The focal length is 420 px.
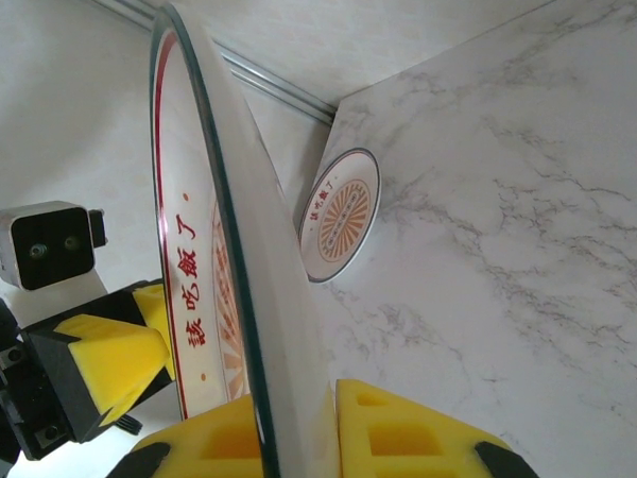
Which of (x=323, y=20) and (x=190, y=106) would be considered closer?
(x=190, y=106)

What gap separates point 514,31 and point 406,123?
16.1cm

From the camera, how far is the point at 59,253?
237 millimetres

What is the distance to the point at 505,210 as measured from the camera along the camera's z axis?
1.203 ft

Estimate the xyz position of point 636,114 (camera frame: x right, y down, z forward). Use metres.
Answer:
(0.228, -0.090, 0.296)

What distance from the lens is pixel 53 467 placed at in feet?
2.11

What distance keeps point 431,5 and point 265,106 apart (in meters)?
0.39

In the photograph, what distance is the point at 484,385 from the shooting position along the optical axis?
33.1 centimetres

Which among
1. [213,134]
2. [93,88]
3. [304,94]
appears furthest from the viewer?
[304,94]

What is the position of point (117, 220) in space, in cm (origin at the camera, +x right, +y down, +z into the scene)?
(-32.2, -3.0, 66.8)

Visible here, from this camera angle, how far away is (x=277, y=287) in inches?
2.26

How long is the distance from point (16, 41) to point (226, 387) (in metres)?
0.66

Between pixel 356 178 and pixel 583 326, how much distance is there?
1.241ft

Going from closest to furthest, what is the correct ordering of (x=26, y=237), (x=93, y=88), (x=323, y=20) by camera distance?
(x=26, y=237), (x=323, y=20), (x=93, y=88)

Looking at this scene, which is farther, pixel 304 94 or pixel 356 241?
pixel 304 94

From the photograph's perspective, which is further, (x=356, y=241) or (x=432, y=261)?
(x=356, y=241)

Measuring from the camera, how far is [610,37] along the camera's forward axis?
0.33 m

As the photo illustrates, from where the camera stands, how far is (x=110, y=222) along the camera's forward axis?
2.178 ft

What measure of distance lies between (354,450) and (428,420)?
1.6 centimetres

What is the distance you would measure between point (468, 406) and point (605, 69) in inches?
11.44

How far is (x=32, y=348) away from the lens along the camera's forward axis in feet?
0.69

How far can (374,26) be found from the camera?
1.701 feet

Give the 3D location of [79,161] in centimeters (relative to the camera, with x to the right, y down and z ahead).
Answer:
(-36.7, -11.8, 63.7)
